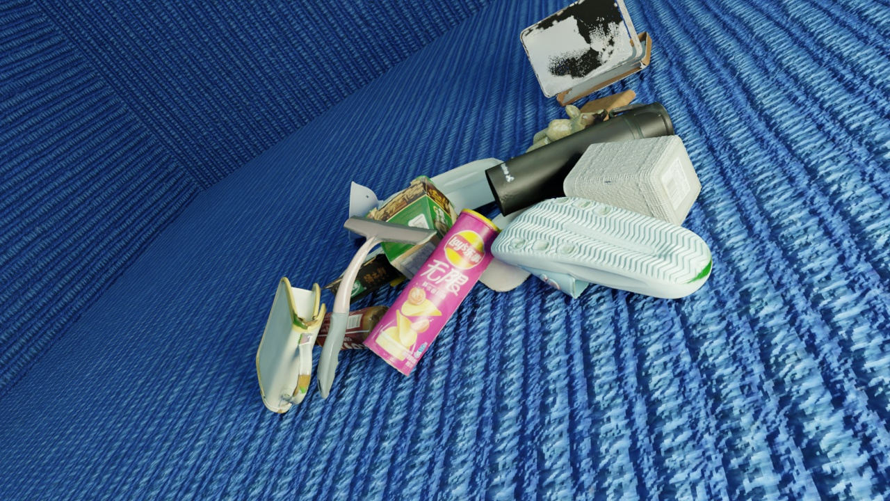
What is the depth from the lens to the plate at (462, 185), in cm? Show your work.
Edge pixels: (436, 186), (502, 161)
Physical span across the line of sight ~ 11.9 cm
Span in the image = sqrt((502 - 436)**2 + (186 - 161)**2) = 71 px
Focal length ~ 640 px
Distance from the camera = focal length * physical span / span in the image = 640 * 11.9 / 71 = 107.3 cm
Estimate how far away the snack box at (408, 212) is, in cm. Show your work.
Edge pixels: (383, 251), (452, 203)
Physical span across the line of sight ~ 12.0 cm
Span in the image = sqrt((452 - 383)**2 + (251 - 203)**2) = 84 px
Distance from the camera = focal length * physical span / span in the image = 640 * 12.0 / 84 = 91.4 cm
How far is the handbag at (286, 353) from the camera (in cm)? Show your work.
Edge pixels: (300, 288), (273, 412)
Physical span across the line of sight ~ 17.2 cm
Span in the image = sqrt((300 - 273)**2 + (412 - 288)**2) = 127 px
Distance from the camera = focal length * physical span / span in the image = 640 * 17.2 / 127 = 86.7 cm
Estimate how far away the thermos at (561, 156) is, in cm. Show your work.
Edge pixels: (493, 195), (671, 119)
Physical span across the line of sight ~ 25.8 cm
Span in the image = sqrt((671 - 493)**2 + (195 - 119)**2) = 194 px
Distance from the camera = focal length * physical span / span in the image = 640 * 25.8 / 194 = 85.1 cm
